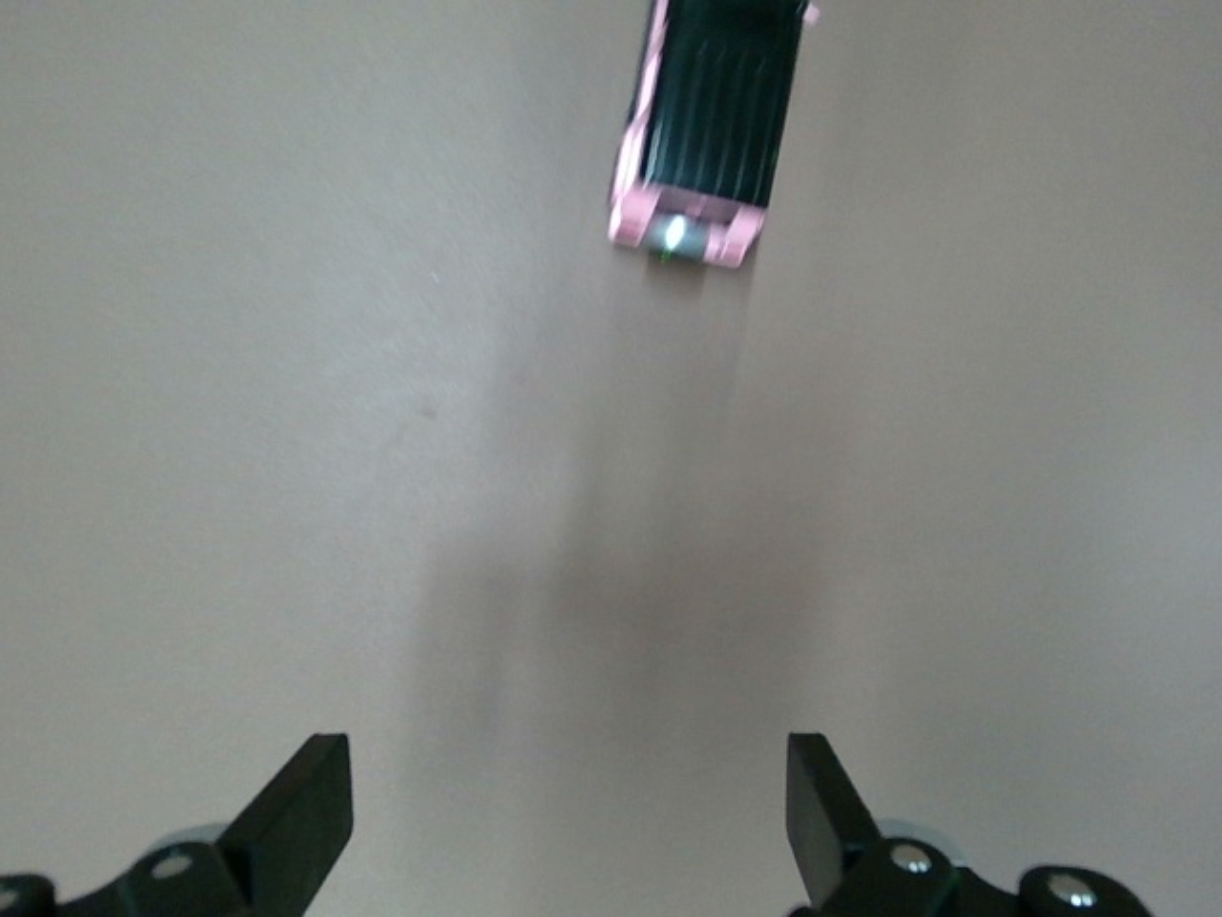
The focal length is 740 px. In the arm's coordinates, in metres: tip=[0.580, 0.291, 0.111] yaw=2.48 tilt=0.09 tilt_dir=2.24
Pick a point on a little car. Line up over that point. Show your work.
Little car: at (707, 119)
Going straight down, the gripper lands at: (564, 599)
Gap right in the picture ~ 0.049 m
Gap up in the picture ~ 0.162 m
Picture right, in the arm's axes = (cos(yaw), sin(yaw)) = (cos(2.48), sin(2.48)) = (-0.789, 0.614)
Picture up, in the arm's axes = (-sin(yaw), cos(yaw)) = (-0.614, -0.789)
Move = gap right * picture right + gap up * picture up = 0.049 * (-0.789, 0.614) + 0.162 * (-0.614, -0.789) = (-0.138, -0.098) m
New position = tip + move = (0.580, 0.291) + (-0.138, -0.098) = (0.442, 0.193) m
Length of the move = sqrt((-0.138)**2 + (-0.098)**2) = 0.169 m
Already lined up (within 0.02 m)? 0.169 >= 0.02, so no
